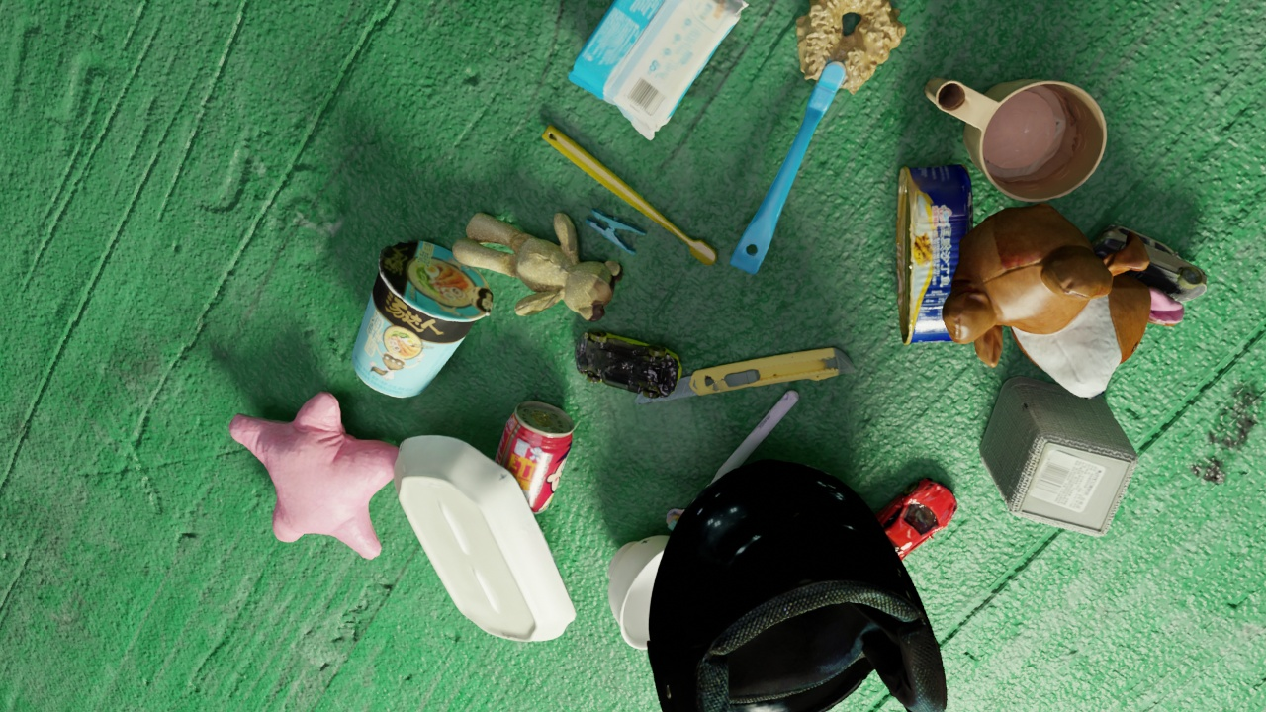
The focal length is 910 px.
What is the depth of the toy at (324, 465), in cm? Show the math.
Edges: (242, 445), (395, 446)
Physical size across the view ~ 15.8 cm
Apparent size = sqrt((395 - 242)**2 + (446 - 445)**2) = 153 px
Distance = focal length * physical size / apparent size = 910 * 15.8 / 153 = 94.0 cm
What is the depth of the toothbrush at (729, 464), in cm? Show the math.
Edges: (798, 393), (667, 527)
Physical size across the view ~ 18.0 cm
Apparent size = sqrt((798 - 667)**2 + (527 - 393)**2) = 187 px
Distance = focal length * physical size / apparent size = 910 * 18.0 / 187 = 87.6 cm
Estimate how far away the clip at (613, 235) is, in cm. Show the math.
Edges: (585, 222), (635, 249)
Physical size across the view ~ 5.2 cm
Apparent size = sqrt((635 - 585)**2 + (249 - 222)**2) = 57 px
Distance = focal length * physical size / apparent size = 910 * 5.2 / 57 = 83.0 cm
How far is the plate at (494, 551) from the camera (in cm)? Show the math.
Edges: (430, 434), (533, 641)
Physical size across the view ~ 23.0 cm
Apparent size = sqrt((533 - 430)**2 + (641 - 434)**2) = 231 px
Distance = focal length * physical size / apparent size = 910 * 23.0 / 231 = 90.6 cm
